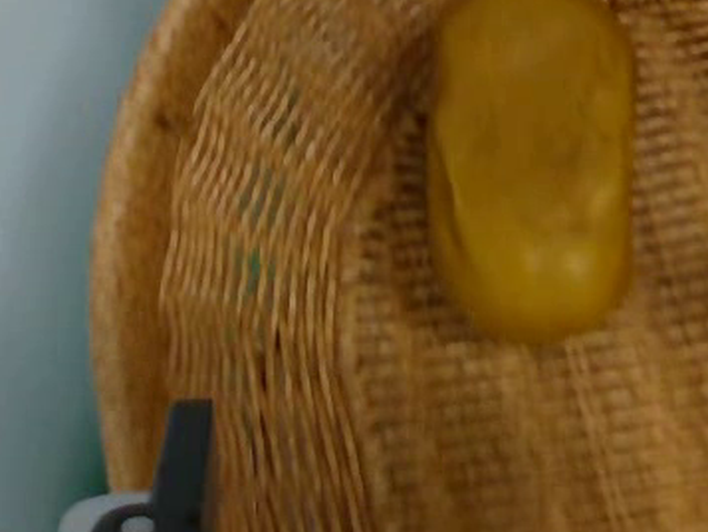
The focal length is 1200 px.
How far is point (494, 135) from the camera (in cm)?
26.1
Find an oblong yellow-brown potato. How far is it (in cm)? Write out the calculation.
Pixel: (534, 155)
Endpoints: (427, 151), (633, 151)
Size in pixels = 633 - 427 = 206 px
True size: about 4.4 cm
Distance = focal length * true size / size in pixels = 1200 * 4.4 / 206 = 25.6 cm
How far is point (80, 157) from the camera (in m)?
0.49
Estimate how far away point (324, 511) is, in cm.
29.9
